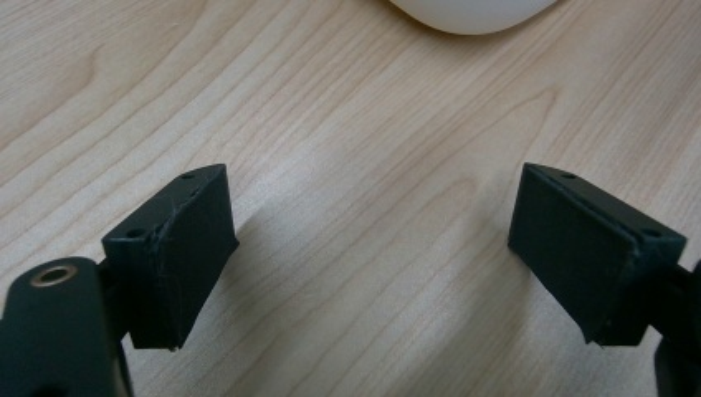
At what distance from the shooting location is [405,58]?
13.5 centimetres

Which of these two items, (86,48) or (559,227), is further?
(86,48)

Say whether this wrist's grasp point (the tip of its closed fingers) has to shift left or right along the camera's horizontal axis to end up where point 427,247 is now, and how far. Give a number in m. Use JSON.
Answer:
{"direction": "right", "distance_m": 0.018}

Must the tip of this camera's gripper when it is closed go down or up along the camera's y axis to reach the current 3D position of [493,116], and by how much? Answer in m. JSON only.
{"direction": "up", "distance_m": 0.024}

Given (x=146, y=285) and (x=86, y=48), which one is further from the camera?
(x=86, y=48)

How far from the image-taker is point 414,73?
0.433 feet

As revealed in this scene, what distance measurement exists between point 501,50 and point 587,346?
105 mm

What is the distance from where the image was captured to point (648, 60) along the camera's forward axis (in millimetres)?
135

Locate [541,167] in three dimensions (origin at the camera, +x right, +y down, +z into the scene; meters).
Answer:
(0.047, -0.008, 0.088)

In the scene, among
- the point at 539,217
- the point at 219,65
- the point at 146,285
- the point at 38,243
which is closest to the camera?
the point at 146,285

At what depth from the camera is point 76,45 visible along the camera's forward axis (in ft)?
0.45

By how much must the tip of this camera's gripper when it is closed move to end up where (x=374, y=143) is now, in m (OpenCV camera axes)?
(0.003, -0.014, 0.013)

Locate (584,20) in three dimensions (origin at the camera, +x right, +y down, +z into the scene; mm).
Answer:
(94, -72, 143)

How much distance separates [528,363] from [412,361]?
3.1 centimetres

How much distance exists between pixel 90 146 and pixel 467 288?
130 millimetres

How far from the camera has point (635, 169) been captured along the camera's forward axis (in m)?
0.12

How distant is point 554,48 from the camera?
0.14 meters

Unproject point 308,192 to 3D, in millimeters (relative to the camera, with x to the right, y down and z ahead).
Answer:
(-13, -2, 114)

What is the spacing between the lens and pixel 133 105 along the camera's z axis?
126 mm

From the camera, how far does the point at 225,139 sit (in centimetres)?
12.1

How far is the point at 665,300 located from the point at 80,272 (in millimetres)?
103

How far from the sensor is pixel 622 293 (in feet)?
0.21

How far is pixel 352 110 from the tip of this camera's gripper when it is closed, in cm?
3.2

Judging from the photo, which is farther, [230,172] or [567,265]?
[230,172]

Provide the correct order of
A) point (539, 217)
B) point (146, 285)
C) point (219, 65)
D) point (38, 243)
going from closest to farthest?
point (146, 285) → point (539, 217) → point (38, 243) → point (219, 65)

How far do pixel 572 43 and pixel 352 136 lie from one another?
9.6 centimetres

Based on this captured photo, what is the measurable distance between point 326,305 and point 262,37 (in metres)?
0.10
